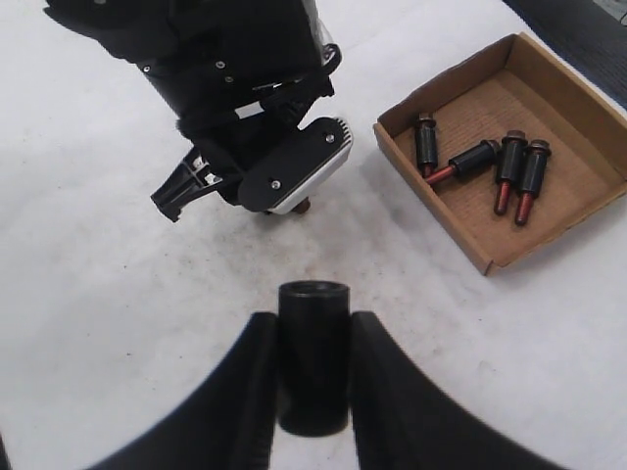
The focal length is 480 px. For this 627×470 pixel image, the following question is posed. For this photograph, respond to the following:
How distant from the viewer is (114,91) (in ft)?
1.725

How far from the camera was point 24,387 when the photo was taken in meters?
0.422

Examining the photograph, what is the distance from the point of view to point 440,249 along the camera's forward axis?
15.84 inches

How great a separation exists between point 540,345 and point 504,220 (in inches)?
3.96

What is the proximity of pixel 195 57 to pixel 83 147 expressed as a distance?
12.64 inches

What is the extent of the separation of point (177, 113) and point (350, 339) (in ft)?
0.700

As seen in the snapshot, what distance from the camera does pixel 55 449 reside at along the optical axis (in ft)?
1.303

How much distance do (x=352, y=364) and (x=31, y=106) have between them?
0.561m

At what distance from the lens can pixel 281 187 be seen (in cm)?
28.4

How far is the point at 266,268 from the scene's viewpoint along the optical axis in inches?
16.60

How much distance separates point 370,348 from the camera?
0.095m

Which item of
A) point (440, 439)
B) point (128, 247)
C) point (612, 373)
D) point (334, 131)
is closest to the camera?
point (440, 439)

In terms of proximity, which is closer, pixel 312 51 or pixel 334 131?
pixel 312 51

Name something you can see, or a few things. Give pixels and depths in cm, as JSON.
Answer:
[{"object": "black sleeve", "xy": [314, 357], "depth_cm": 10.9}, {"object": "box", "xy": [431, 201], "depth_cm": 38.3}]

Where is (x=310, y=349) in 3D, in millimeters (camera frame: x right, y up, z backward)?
(-1, -31, -109)

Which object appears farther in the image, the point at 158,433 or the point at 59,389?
the point at 59,389

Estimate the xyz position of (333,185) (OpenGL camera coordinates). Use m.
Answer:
(0.018, 0.025, -0.440)

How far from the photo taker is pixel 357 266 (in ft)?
1.341
